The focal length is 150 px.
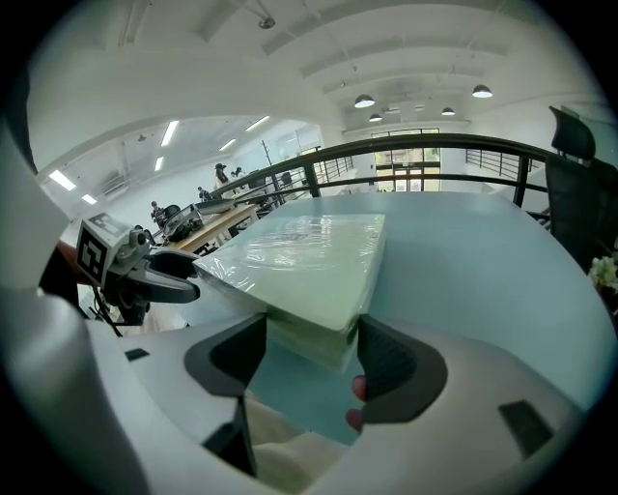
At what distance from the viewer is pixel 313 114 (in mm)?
3652

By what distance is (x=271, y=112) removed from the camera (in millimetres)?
2481

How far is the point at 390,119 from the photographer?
14.484ft

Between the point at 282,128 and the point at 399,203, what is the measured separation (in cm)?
591.3

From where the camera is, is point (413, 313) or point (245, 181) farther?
point (245, 181)

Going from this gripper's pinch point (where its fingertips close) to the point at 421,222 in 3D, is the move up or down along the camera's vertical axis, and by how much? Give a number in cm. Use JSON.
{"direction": "up", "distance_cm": 11.1}

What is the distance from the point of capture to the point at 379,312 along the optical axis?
0.670ft

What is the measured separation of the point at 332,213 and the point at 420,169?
27.030 feet

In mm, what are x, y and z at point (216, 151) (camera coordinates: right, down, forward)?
(-4130, -4071, 5225)

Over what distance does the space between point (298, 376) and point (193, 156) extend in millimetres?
7346

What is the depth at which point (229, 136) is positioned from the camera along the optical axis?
15.467 ft

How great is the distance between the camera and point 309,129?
4.40m

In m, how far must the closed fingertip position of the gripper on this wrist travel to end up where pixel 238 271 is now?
0.07

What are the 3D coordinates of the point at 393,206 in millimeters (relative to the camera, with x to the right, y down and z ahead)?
(329, -140, 512)

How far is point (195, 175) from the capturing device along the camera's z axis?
4.81 m

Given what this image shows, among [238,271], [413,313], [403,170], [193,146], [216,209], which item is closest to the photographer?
[238,271]

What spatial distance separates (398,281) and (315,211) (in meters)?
0.49

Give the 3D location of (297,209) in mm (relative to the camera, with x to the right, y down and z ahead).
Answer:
(-59, -175, 757)

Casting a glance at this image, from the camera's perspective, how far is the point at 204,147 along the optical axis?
4.66 m

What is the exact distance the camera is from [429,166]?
536.7 centimetres

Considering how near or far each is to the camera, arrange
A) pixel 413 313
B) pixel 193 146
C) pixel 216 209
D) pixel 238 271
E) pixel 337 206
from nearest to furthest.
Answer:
1. pixel 238 271
2. pixel 413 313
3. pixel 337 206
4. pixel 216 209
5. pixel 193 146

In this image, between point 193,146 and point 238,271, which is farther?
point 193,146

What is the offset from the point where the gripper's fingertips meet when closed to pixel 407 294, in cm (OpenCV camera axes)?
(17.5, 3.6, 10.7)

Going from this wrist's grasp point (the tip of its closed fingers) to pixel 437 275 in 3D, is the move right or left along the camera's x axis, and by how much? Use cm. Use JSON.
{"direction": "right", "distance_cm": 25.2}

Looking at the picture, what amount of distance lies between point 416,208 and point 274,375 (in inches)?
24.31

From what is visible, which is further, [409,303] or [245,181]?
[245,181]

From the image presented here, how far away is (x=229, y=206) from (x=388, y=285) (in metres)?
1.61
